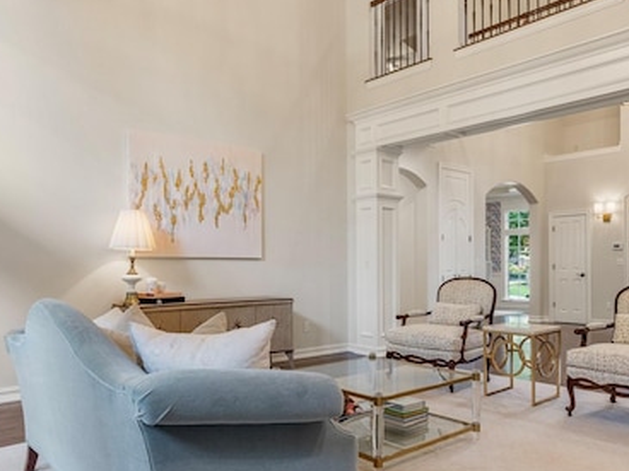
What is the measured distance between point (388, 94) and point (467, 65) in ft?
3.44

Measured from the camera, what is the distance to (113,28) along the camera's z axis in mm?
4923

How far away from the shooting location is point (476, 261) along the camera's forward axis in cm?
854

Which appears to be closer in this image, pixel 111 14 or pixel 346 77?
pixel 111 14

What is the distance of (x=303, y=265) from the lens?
20.0 feet

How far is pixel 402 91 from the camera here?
5.95 meters

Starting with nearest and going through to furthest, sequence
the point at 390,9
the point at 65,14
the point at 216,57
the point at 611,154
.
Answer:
the point at 65,14
the point at 216,57
the point at 390,9
the point at 611,154

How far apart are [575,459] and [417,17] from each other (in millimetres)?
5232

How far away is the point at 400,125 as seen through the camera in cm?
599

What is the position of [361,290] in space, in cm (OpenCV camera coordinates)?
(59, 69, 641)

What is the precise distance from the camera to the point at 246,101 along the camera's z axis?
5.75 meters

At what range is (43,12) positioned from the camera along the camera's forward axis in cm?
456

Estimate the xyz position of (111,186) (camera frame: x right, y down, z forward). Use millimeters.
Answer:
(-1817, -429, 4813)

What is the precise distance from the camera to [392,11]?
258 inches

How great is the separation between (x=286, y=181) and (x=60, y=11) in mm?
2623

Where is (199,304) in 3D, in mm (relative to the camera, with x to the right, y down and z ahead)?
(-1030, 628, 4701)

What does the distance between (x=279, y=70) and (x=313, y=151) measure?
963 mm

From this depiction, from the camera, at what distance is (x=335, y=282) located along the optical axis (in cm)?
640

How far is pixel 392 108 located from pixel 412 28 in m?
1.76

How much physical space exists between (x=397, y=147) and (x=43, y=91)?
3680 millimetres

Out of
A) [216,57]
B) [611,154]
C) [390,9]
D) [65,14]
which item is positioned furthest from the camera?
[611,154]

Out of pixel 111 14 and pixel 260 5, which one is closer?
pixel 111 14
